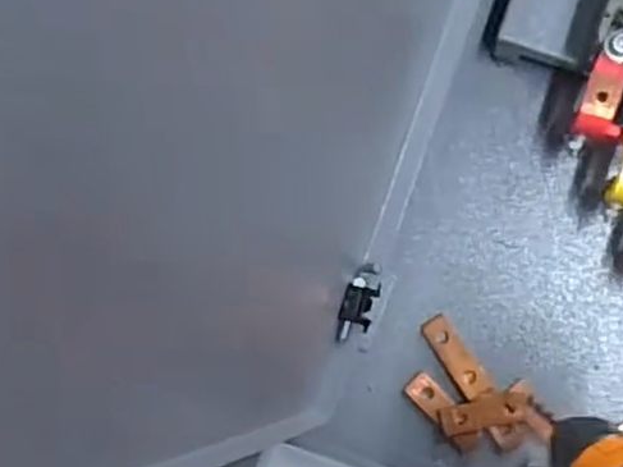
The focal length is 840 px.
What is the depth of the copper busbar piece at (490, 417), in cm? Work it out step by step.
Edges: (439, 422), (531, 404)
Real size: about 6.3 cm
Apparent size = sqrt((531 - 439)^2 + (422 - 404)^2) = 94 px
Distance = focal length * real size / apparent size = 840 * 6.3 / 94 = 56.3 cm
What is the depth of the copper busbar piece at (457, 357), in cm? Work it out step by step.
Edges: (429, 318), (481, 395)
Real size: about 6.3 cm
Apparent size = sqrt((481 - 429)^2 + (395 - 318)^2) = 93 px
Distance = focal length * real size / apparent size = 840 * 6.3 / 93 = 56.9 cm
